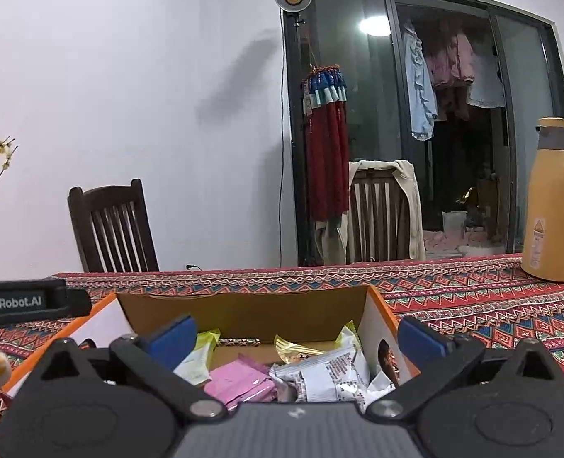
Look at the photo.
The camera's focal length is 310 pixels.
farther from camera: the cardboard box at (239, 311) or the point at (350, 89)?
I'd go with the point at (350, 89).
Need depth of the point at (235, 247) from the camera. Measure in cm.
Approximately 194 cm.
what's the real distance the point at (300, 126) to the cardboard box at (239, 311)
Measure in cm.
About 143 cm.
Calculate the distance from the point at (233, 183) to the point at (115, 120). Measure in cm.
The distance is about 94 cm.
